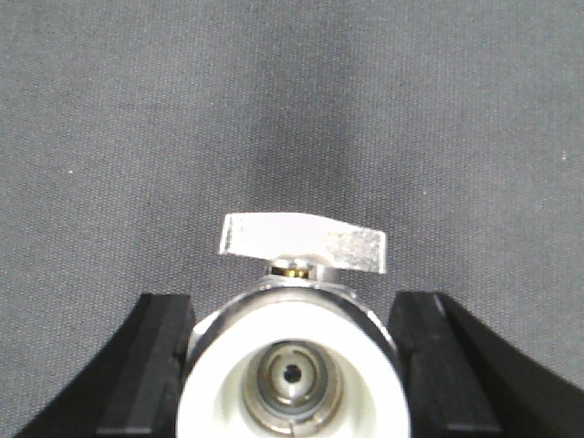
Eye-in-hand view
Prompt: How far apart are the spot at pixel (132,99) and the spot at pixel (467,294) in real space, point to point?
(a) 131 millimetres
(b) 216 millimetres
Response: (b)

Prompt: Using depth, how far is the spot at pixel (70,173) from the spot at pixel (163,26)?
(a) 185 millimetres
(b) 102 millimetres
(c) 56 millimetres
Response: (b)

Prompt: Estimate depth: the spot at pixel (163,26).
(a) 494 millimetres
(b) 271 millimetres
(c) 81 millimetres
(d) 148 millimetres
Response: (b)

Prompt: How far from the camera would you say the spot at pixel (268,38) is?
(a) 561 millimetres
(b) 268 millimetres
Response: (b)

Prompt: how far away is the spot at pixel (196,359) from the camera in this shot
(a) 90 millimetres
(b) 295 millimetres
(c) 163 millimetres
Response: (a)

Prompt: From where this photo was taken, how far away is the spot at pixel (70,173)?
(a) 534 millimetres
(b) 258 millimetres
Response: (b)

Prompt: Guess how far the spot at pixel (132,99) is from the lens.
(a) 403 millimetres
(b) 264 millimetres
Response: (b)

